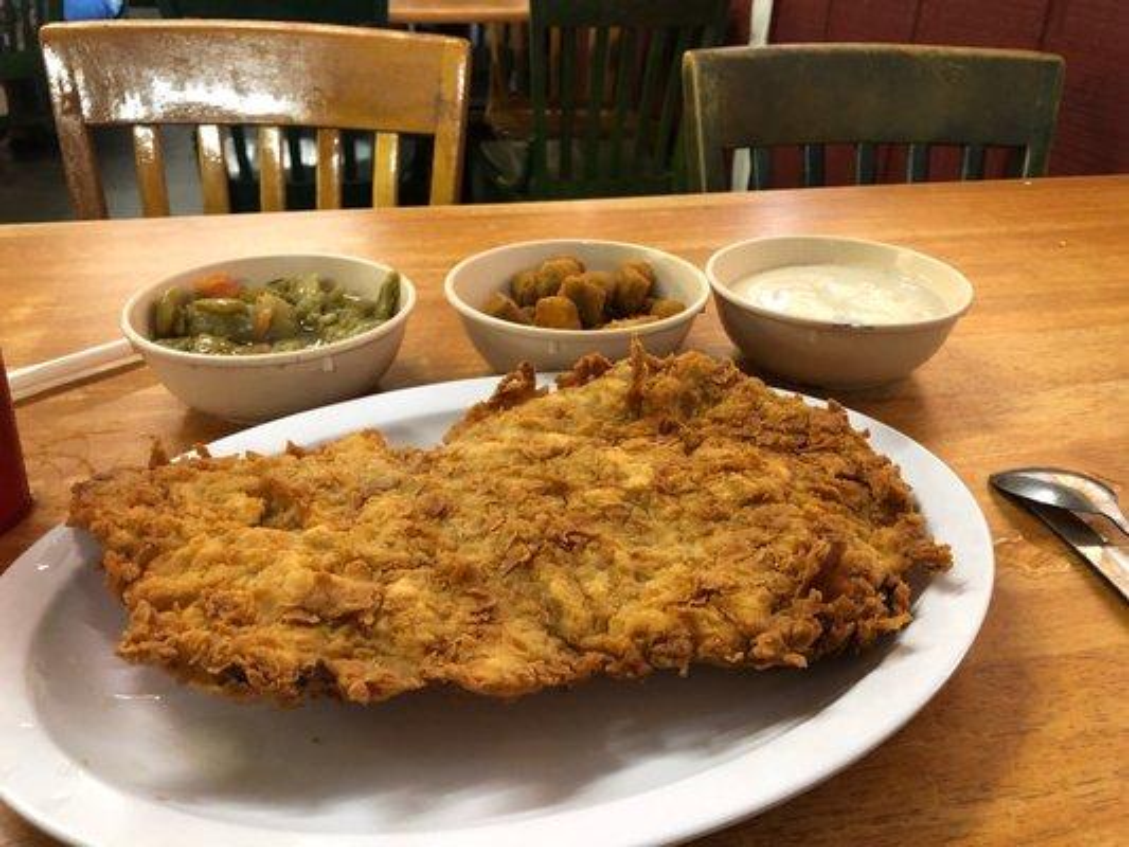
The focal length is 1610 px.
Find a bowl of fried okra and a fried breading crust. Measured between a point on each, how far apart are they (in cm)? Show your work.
Bowl of fried okra: at (575, 301), depth ≈ 70.4 cm
Fried breading crust: at (522, 545), depth ≈ 55.3 cm
Offset in the image plane ≈ 9.7 cm
Depth offset = 70.4 - 55.3 = 15.1 cm
Distance = √(offset in the image plane² + depth offset²) = √(9.7² + 15.1²) = 17.9 cm
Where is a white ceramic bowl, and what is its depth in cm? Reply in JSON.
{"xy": [274, 369], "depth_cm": 65.0}
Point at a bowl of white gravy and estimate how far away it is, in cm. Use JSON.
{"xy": [835, 308], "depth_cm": 71.8}
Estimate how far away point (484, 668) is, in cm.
50.8
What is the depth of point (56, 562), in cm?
55.3
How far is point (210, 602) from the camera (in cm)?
52.4
